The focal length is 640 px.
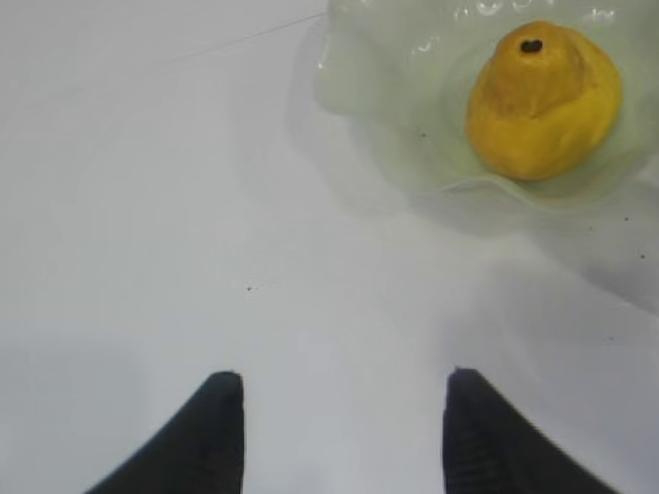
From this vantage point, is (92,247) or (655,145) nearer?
(655,145)

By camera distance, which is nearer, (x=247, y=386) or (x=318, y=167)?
(x=247, y=386)

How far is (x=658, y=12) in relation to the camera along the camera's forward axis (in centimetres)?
35.2

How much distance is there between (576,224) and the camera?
32.5 centimetres

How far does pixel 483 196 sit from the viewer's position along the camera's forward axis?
34.4 cm

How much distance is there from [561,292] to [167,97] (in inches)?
11.01

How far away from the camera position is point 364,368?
312mm

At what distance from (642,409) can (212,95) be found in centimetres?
30.8

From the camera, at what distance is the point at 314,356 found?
32.1cm

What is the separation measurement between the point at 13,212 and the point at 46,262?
0.169ft

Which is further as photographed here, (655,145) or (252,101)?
(252,101)

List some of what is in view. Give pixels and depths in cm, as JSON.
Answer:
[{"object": "white desk", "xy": [106, 191], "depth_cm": 40.5}]

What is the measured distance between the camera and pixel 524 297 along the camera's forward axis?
31.2 centimetres

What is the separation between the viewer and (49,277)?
38.2cm

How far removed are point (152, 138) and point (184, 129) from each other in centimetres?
2.2

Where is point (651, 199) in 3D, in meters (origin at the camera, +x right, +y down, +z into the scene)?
(0.160, -0.024, 0.323)

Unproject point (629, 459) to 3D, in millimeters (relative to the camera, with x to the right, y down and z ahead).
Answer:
(124, 88, 269)

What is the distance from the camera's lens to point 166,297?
35.7 centimetres
